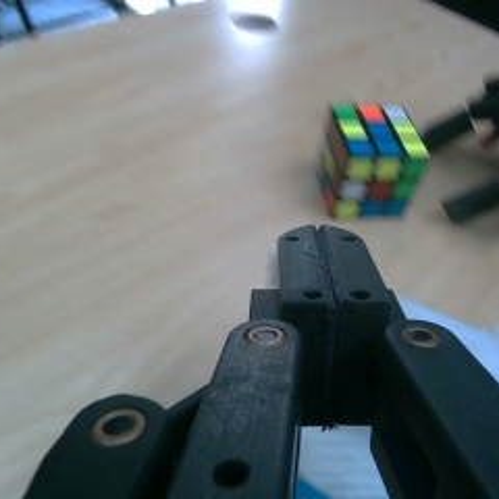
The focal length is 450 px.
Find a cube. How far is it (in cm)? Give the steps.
Location: (373, 154)
Endpoints: (374, 104), (374, 215)
Apparent size = 215 − 104 = 111 px
True size ≈ 7.6 cm
Depth = focal length × true size ÷ apparent size = 450 × 7.6 ÷ 111 = 30.8 cm
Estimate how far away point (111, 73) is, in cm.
40.9
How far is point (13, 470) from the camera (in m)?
0.200
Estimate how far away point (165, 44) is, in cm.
45.2
